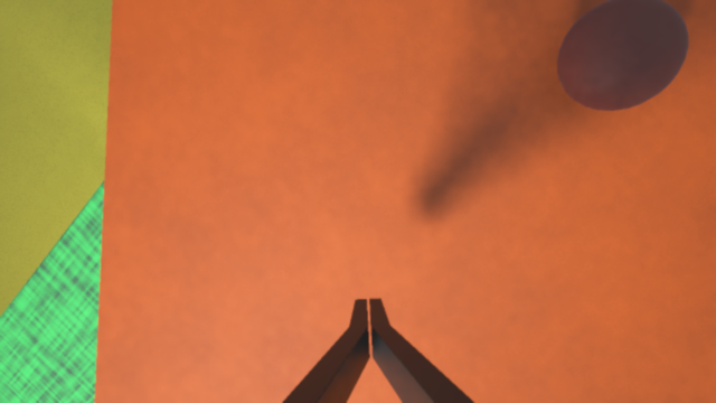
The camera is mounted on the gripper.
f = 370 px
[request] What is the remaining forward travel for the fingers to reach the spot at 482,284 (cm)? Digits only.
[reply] 2.9
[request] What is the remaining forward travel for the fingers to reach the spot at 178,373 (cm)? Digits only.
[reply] 5.6
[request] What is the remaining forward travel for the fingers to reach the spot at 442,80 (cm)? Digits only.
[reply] 3.4
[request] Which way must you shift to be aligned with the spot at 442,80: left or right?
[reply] right
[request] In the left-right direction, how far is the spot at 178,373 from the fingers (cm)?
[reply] 10.9 to the left
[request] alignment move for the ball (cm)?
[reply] 7.8 to the right and 9.5 up
